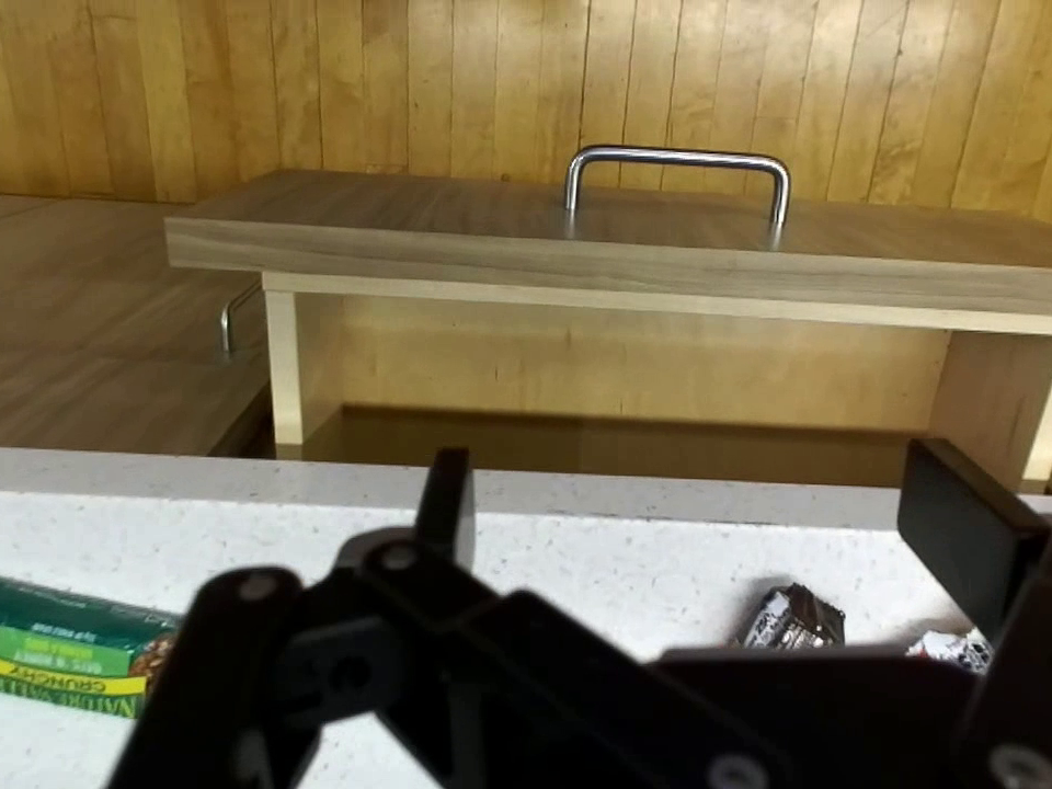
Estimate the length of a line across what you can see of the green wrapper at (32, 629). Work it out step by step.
Actual span ≈ 4.3 cm
Endpoints: (20, 697), (40, 586)
Span in pixels = √((40 − 20)² + (697 − 586)²) = 113 px
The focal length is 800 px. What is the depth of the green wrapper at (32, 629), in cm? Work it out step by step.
Depth = focal length × actual span ÷ span in pixels = 800 × 4.3 ÷ 113 = 30.4 cm
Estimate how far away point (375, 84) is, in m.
1.054
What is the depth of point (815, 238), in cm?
35.6
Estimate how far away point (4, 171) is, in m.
1.088
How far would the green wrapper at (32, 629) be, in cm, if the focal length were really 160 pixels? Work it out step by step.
Depth = focal length × actual span ÷ span in pixels = 160 × 4.3 ÷ 113 = 6.1 cm
